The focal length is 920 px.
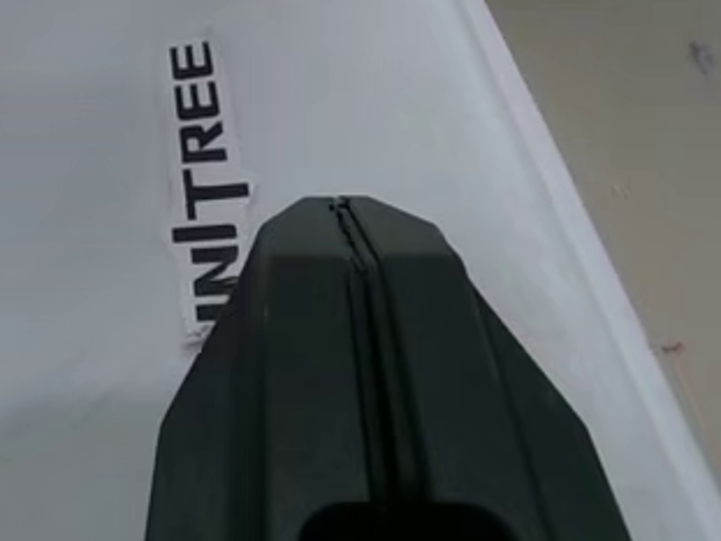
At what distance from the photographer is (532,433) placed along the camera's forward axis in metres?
0.066

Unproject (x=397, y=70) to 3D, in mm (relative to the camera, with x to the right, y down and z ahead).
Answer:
(5, -27, 121)

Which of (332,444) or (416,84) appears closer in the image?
(332,444)

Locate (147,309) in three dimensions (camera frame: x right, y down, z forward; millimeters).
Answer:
(-25, 5, 108)

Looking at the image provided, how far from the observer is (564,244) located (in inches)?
4.29

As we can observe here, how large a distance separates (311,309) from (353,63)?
61mm

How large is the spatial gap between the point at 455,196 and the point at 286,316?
1.80 inches

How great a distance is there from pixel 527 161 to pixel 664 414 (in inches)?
1.34

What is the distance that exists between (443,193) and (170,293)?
34 millimetres

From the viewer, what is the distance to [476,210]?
109mm

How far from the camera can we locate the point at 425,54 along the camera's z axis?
0.404 feet

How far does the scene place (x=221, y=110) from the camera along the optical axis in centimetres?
12.1

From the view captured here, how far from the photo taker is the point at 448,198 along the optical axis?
10.9cm

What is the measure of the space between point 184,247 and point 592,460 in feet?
0.200

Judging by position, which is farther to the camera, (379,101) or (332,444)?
(379,101)

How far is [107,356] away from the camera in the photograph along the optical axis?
4.16 inches

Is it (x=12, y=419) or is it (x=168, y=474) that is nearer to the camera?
(x=168, y=474)

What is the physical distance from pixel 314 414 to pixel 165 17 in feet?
0.293

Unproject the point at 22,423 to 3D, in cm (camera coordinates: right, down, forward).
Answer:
(-3.9, 1.8, 10.6)

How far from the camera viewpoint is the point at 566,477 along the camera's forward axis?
6.4 cm

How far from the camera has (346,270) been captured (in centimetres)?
7.3
